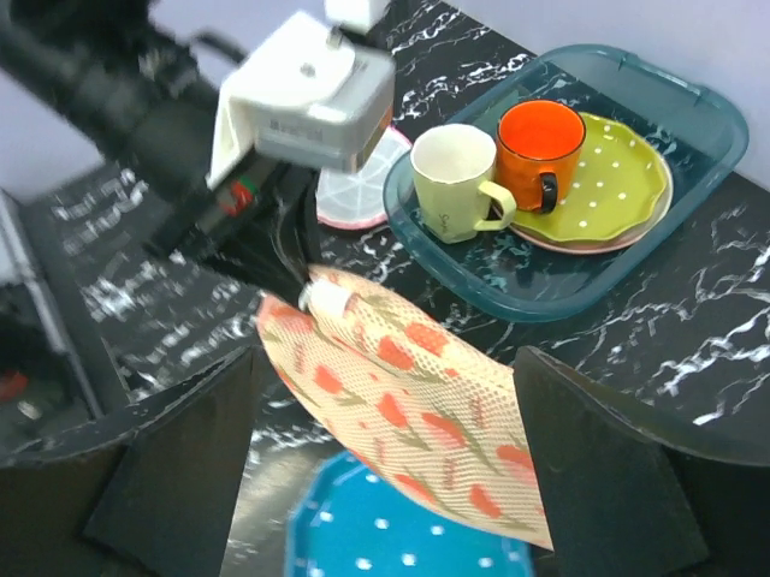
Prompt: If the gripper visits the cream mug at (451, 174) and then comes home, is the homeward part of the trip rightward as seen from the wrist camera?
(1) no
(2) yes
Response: (1)

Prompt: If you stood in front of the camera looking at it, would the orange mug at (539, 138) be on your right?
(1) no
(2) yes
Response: (1)

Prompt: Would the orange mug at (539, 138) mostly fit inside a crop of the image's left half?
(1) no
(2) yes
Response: (1)

